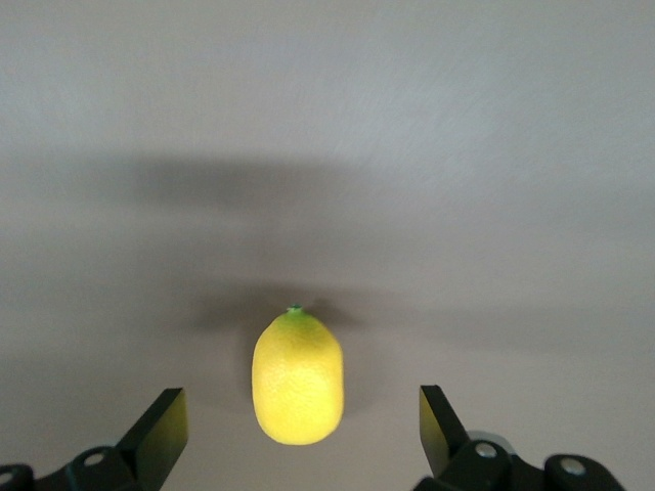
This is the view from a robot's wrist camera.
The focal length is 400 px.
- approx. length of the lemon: 83 mm
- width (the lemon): 54 mm
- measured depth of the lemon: 222 mm
